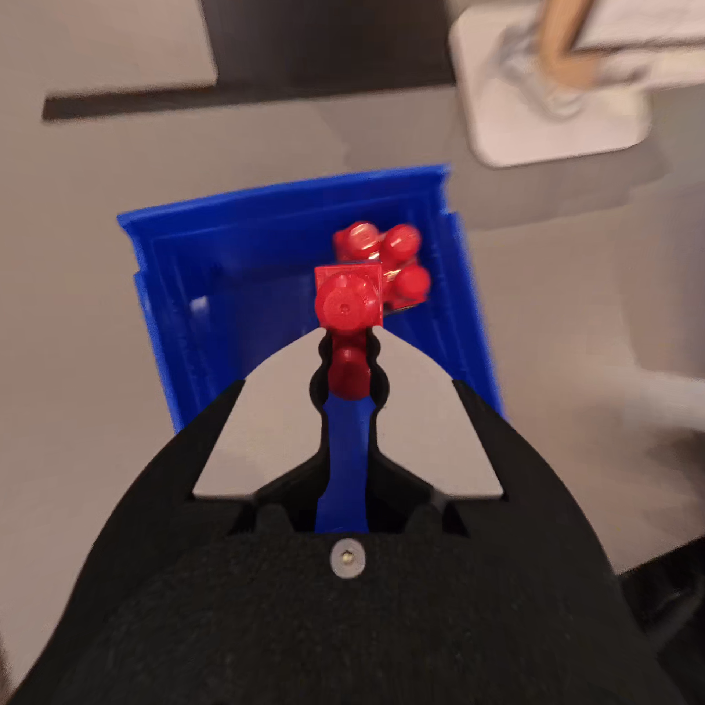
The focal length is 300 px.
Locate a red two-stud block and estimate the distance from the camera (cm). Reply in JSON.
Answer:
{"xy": [347, 305], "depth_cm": 12.5}

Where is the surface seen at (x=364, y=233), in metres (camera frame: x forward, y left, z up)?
(0.218, -0.009, 0.087)

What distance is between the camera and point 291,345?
0.365 ft

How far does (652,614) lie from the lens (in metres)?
0.396

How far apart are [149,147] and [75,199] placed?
0.079 m

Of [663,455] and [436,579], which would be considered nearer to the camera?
[436,579]

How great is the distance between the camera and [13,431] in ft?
0.805

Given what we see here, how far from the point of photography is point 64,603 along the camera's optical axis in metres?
0.248

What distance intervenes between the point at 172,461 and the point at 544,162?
1.464ft

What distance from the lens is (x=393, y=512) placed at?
277 millimetres

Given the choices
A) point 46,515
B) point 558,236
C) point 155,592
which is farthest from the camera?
point 558,236

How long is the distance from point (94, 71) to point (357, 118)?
23.6 cm

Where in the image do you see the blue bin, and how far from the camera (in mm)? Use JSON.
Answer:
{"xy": [282, 191], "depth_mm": 187}

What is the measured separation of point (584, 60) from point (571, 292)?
0.708ft

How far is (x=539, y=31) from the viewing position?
18.0 centimetres

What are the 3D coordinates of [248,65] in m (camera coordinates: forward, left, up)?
(0.283, 0.099, 0.274)

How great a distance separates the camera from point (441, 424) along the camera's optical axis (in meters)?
0.079

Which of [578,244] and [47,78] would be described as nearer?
[47,78]

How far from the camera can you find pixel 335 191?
0.658 feet
